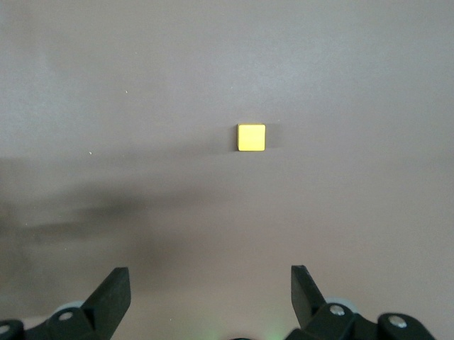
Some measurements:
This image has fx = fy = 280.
I'd like to know the width of the yellow block at 251,134. I need it in m. Round it. 0.05m.
How much distance separates the camera from the yellow block at 251,134 (m)? Round it. 0.53m.
